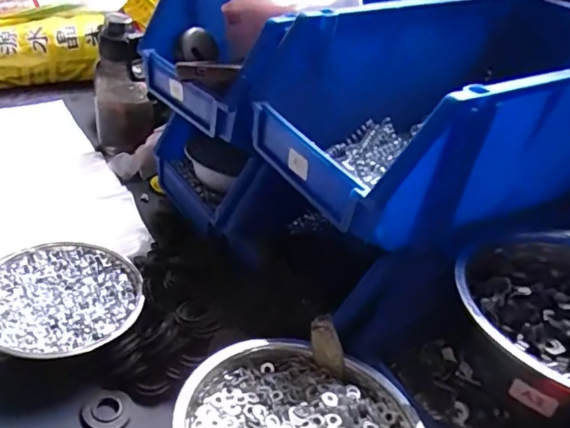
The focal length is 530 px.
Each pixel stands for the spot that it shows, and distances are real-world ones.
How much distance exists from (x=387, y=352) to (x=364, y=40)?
1.015 feet

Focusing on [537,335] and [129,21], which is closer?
[537,335]

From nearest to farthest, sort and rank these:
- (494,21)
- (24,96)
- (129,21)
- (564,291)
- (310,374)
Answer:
1. (310,374)
2. (564,291)
3. (494,21)
4. (129,21)
5. (24,96)

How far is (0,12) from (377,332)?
109.3 centimetres

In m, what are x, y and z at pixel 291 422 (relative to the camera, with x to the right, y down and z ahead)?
(0.004, 0.164, 0.406)

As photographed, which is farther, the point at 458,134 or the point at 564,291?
the point at 564,291

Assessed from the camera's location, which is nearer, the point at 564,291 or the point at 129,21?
the point at 564,291

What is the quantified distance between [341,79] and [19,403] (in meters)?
0.458

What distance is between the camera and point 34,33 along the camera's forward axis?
1032 millimetres

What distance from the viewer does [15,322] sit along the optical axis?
47.0 centimetres

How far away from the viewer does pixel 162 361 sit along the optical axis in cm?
47.9

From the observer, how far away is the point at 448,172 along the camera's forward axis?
0.435 metres

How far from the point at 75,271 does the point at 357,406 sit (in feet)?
1.060

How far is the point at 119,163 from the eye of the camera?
2.709 ft

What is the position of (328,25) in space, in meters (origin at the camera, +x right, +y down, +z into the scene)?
(0.036, -0.174, 0.532)

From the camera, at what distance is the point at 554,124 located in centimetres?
47.3

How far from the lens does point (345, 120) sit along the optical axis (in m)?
0.635

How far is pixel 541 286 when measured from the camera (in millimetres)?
521

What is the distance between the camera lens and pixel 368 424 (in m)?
0.419

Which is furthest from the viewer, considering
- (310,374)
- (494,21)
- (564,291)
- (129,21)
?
(129,21)

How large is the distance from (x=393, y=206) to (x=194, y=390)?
21.2 centimetres

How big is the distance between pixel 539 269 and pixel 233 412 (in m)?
0.317

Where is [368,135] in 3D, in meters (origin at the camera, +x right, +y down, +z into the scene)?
(0.086, -0.083, 0.613)
